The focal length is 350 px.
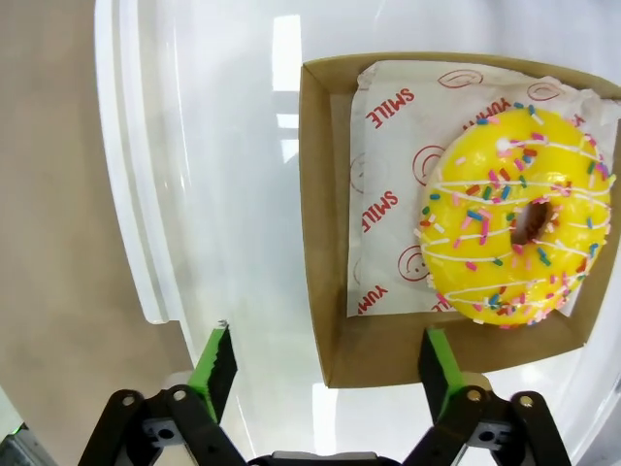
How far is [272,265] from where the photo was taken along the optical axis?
0.158 meters

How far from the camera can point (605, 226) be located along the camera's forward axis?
114mm

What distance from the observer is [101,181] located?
15.2 centimetres

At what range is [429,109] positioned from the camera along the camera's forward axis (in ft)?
0.421

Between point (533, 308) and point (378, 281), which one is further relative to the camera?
point (378, 281)

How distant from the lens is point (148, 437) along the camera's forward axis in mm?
90

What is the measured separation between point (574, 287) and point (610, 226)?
3.6 centimetres

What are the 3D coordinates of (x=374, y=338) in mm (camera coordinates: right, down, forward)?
(30, 46, 162)

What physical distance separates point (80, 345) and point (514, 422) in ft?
0.791

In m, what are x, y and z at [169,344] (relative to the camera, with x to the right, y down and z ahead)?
(-0.082, 0.060, 0.186)

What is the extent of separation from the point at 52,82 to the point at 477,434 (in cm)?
23.4

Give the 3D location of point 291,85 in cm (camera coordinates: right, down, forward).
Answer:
(-0.8, -6.0, 12.8)

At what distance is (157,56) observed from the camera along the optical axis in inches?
4.62

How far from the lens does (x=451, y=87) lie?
0.394 feet

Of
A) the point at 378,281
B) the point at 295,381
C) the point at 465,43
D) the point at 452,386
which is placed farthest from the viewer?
the point at 295,381

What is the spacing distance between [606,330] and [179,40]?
0.971 ft

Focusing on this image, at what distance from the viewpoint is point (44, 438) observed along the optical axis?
9.77 inches

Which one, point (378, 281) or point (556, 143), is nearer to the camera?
point (556, 143)

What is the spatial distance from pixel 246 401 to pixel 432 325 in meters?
0.113

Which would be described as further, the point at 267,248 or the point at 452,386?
the point at 267,248

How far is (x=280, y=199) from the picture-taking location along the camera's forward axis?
0.481ft

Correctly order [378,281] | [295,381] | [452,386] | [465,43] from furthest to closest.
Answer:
[295,381]
[378,281]
[465,43]
[452,386]

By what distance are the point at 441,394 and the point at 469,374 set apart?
1.1 centimetres
